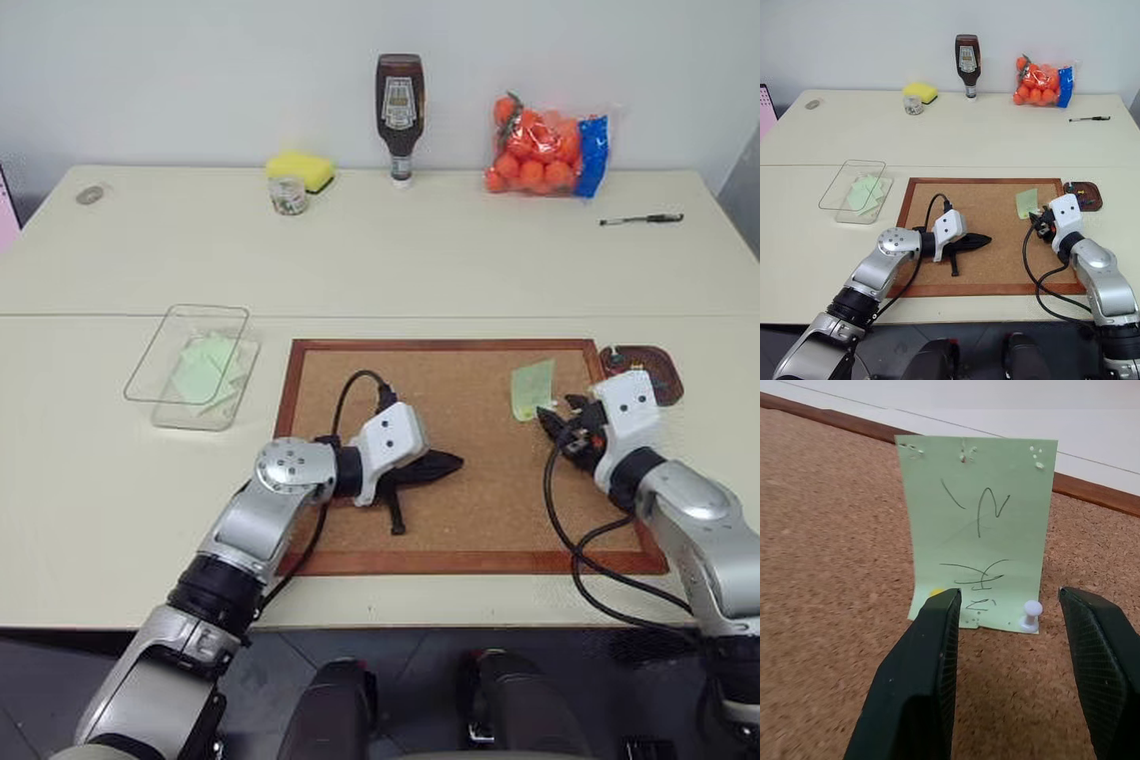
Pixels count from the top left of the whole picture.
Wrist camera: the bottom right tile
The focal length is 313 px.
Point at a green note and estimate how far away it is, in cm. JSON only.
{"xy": [979, 562], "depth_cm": 12.5}
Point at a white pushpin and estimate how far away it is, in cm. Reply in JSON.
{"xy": [1030, 613], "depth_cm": 11.7}
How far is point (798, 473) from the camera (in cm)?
18.1
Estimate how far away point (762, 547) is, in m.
0.141
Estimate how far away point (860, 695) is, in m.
0.101
